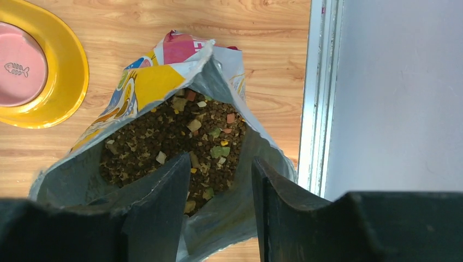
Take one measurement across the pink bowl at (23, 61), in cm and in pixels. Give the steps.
Physical size ≈ 11.4 cm
Edge pixels: (23, 30), (23, 103)
Apparent size = 103 - 30 = 73 px
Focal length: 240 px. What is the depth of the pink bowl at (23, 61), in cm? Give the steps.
Distance from the camera = focal length * physical size / apparent size = 240 * 11.4 / 73 = 37.5 cm
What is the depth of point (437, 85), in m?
0.278
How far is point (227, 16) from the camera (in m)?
0.421
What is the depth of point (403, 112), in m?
0.328
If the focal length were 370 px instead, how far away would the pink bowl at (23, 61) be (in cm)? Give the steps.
Distance from the camera = focal length * physical size / apparent size = 370 * 11.4 / 73 = 57.8 cm
